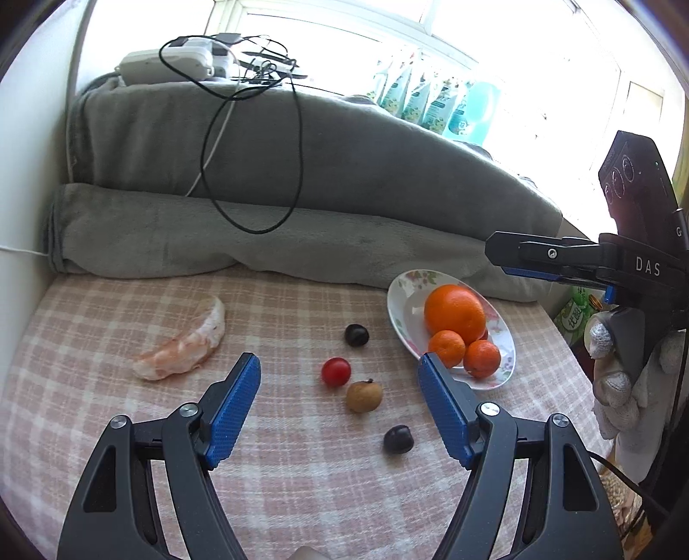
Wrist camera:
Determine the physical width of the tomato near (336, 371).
2.5 centimetres.
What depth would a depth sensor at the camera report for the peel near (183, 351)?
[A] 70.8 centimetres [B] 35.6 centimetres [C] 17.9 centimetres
C
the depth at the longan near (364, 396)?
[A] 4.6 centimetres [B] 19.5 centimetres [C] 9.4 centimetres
B
